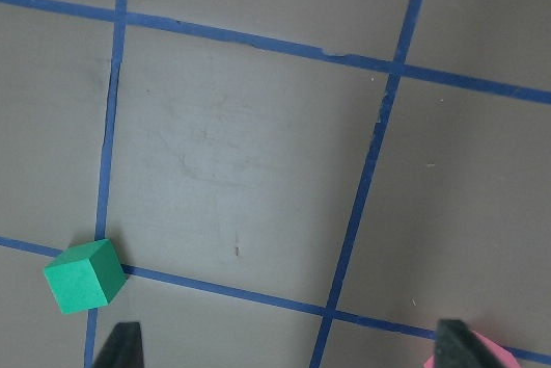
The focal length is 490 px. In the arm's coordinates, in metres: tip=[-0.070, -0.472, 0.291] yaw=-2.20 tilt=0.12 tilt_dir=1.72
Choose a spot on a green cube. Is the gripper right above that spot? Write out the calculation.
Green cube: at (85, 277)
Going straight down, the gripper lands at: (300, 160)
Error right in the image ≈ -0.195 m
Error up in the image ≈ -0.099 m
Image right, in the arm's axes = (cos(yaw), sin(yaw)) = (cos(-2.20), sin(-2.20)) = (-0.589, -0.808)
Image up, in the arm's axes = (-sin(yaw), cos(yaw)) = (0.808, -0.589)
Move = error right × image right + error up × image up = -0.195 × (-0.589, -0.808) + (-0.099) × (0.808, -0.589) = (0.035, 0.216) m
New position = tip + move = (-0.070, -0.472) + (0.035, 0.216) = (-0.035, -0.256) m
Length of the move = √(0.035² + 0.216²) = 0.219 m
Lined up (within 0.02 m)? 0.219 ≥ 0.02, so no
